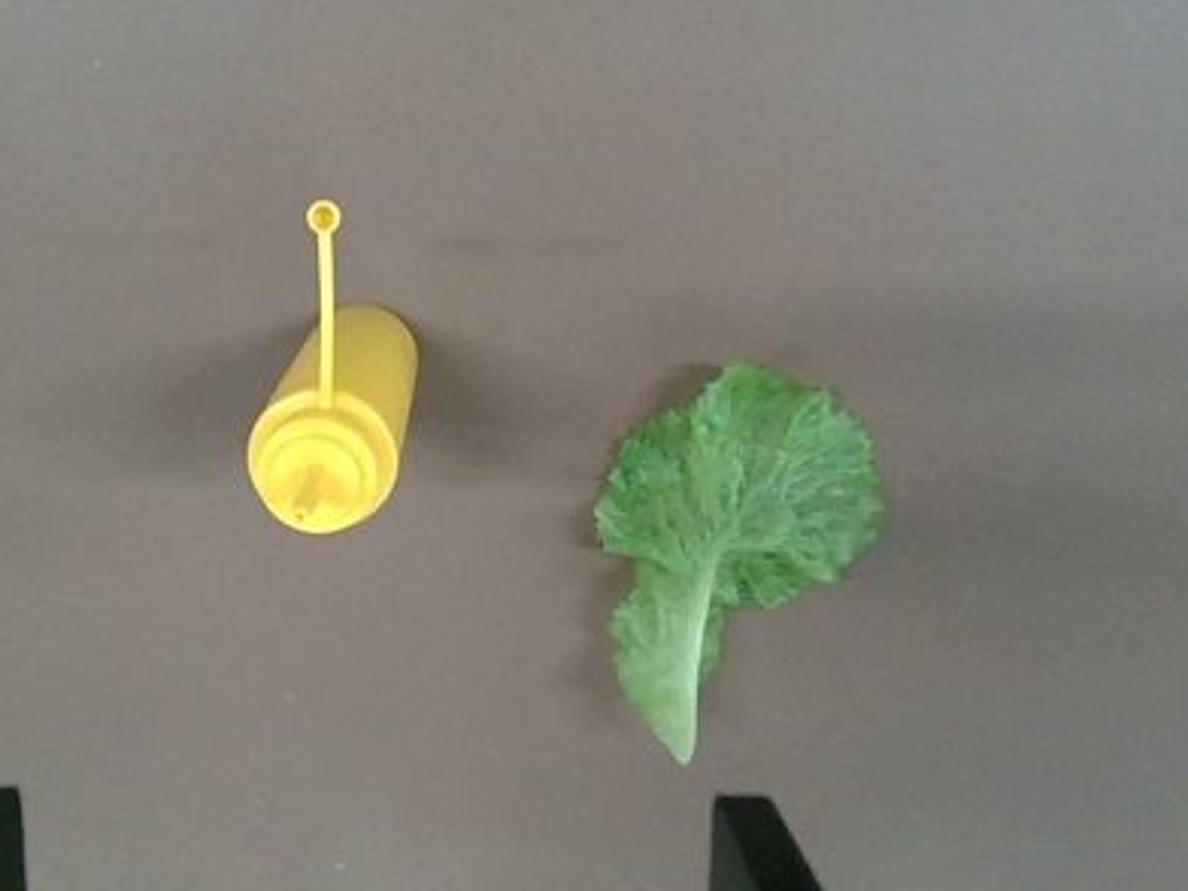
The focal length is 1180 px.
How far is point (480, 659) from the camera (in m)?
0.54
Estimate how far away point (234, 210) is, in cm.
48.7
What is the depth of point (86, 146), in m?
0.48
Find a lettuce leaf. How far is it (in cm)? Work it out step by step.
Position in the image: (740, 498)
Edges: (618, 646), (832, 394)
Size in pixels = sqrt((832 - 618)^2 + (646 - 394)^2) = 331 px
Real size ≈ 14.3 cm
Depth = focal length * real size / size in pixels = 1180 * 14.3 / 331 = 51.0 cm
